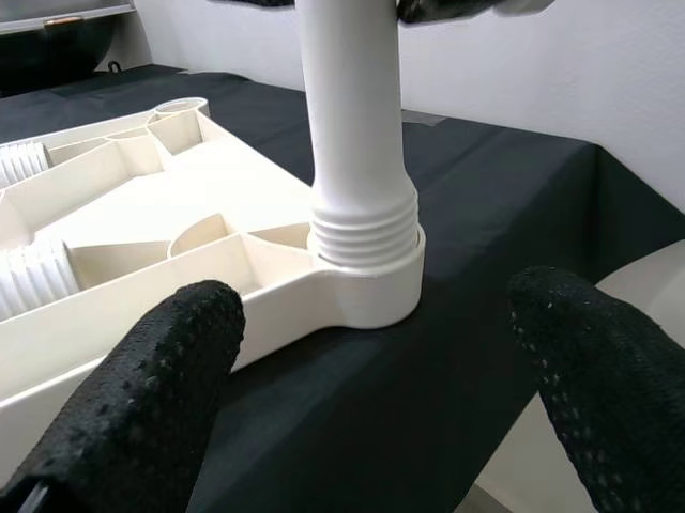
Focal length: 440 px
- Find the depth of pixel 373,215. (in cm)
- Around 19.2 cm.
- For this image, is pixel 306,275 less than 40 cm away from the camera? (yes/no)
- yes
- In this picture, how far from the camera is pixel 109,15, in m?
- Around 0.822 m.
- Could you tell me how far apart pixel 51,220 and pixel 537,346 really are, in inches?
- Roughly 14.3 in in a straight line.
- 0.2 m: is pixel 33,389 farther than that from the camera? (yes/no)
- no
